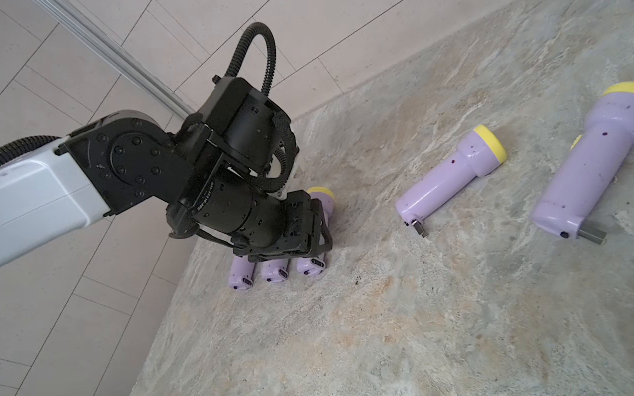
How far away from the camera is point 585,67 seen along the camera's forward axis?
0.356 metres

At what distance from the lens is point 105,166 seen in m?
0.263

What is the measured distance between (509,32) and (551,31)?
0.057m

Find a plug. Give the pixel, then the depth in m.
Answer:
[420,230], 0.378 m

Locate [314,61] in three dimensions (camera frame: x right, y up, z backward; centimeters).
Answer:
(-0.5, 23.9, -67.2)

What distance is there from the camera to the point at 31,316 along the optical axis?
25.28 inches

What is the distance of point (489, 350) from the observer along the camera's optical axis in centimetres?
27.0

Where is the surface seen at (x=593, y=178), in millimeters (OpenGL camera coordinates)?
(220, 13, -263)

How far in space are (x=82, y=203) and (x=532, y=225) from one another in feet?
1.251

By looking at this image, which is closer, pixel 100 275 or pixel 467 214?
pixel 467 214

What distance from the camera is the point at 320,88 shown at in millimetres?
715

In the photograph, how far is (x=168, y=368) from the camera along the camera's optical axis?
594 mm

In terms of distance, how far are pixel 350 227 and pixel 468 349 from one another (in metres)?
0.223

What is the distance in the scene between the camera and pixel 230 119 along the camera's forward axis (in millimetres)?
321

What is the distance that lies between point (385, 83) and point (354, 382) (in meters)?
0.456

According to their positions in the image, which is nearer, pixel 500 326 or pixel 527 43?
pixel 500 326

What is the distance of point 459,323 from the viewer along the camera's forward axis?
29.9 centimetres

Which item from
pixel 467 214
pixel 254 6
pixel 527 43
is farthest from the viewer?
pixel 254 6
